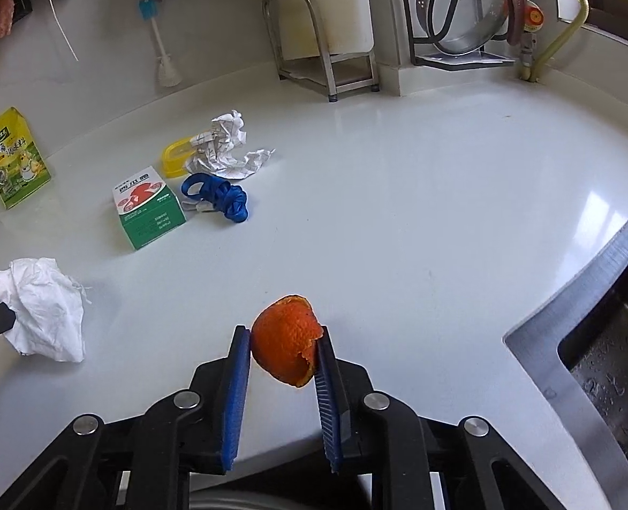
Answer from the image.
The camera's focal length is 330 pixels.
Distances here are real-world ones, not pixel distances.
### How distant is pixel (508, 241) from pixel (257, 25)? Tell me briefly.
About 55.8 cm, straight-line.

### is there an orange peel here
Return a boolean.
True

### Pixel (104, 415) is it farther from camera than pixel (175, 95)? Return a boolean.
False

